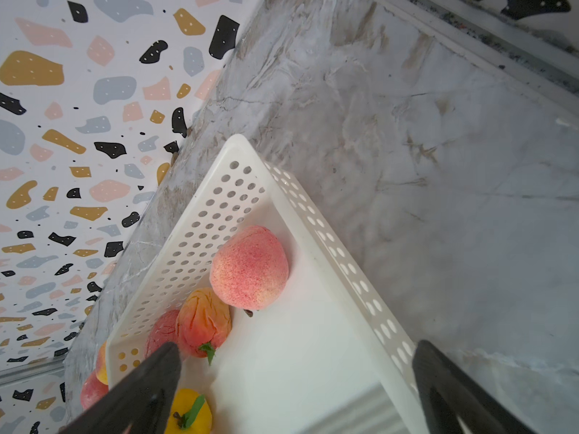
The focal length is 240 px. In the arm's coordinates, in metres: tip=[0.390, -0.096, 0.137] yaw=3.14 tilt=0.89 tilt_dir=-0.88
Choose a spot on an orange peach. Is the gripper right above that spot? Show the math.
Orange peach: pixel (249, 272)
Going straight down, the gripper lands at: (395, 310)
Error right in the picture ≈ -0.096 m
Error up in the picture ≈ 0.026 m
Picture right, in the arm's axes = (cos(yaw), sin(yaw)) = (cos(3.14), sin(3.14)) = (-1.000, 0.002)
Picture up, in the arm's axes = (-sin(yaw), cos(yaw)) = (-0.002, -1.000)
Move = error right × picture right + error up × picture up = -0.096 × (-1.000, 0.002) + 0.026 × (-0.002, -1.000) = (0.096, -0.026) m
New position = tip + move = (0.390, -0.096) + (0.096, -0.026) = (0.486, -0.122) m
Length of the move = √(0.096² + (-0.026)²) = 0.099 m
Lined up (within 0.02 m)? 0.099 ≥ 0.02, so no
